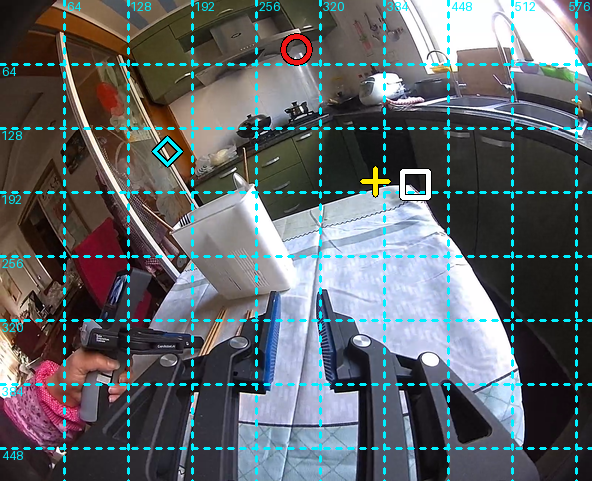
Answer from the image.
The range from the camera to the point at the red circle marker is 5.5 ft.
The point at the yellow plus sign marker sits 5.0 ft from the camera.
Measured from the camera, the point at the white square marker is 3.5 ft away.
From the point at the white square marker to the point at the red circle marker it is 6.1 ft.
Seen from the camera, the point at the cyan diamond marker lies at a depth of 4.8 ft.
